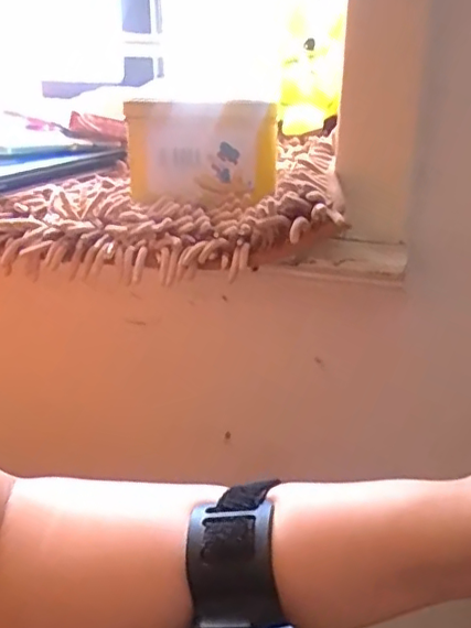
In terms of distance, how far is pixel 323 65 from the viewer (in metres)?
0.736

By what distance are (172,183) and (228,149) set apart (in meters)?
0.050

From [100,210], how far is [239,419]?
0.224 m

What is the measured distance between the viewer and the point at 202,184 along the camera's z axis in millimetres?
479

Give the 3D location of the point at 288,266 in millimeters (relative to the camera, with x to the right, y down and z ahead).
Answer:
(37, -33, 446)

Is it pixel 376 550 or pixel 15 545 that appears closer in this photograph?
pixel 376 550

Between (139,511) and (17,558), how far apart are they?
0.184 ft

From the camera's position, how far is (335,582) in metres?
0.258

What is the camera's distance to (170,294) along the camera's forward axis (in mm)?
552

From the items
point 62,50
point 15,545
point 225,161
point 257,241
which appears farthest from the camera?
point 62,50

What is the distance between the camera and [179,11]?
1027 millimetres

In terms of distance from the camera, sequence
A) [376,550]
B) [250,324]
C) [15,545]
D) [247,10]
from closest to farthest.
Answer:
[376,550], [15,545], [250,324], [247,10]

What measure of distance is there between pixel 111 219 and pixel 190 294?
0.344 ft

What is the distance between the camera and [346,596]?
10.19 inches

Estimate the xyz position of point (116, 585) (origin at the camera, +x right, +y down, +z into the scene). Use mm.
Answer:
(-51, 116, 276)

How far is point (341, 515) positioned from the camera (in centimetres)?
26.4

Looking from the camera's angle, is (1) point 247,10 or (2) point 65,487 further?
(1) point 247,10

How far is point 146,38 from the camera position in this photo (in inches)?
41.59

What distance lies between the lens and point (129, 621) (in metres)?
0.270

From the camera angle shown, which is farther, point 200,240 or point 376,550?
point 200,240

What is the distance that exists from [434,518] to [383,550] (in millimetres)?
24

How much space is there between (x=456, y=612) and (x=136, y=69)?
91.6 cm

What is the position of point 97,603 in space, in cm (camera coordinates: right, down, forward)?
(-5.8, 12.2, 27.4)
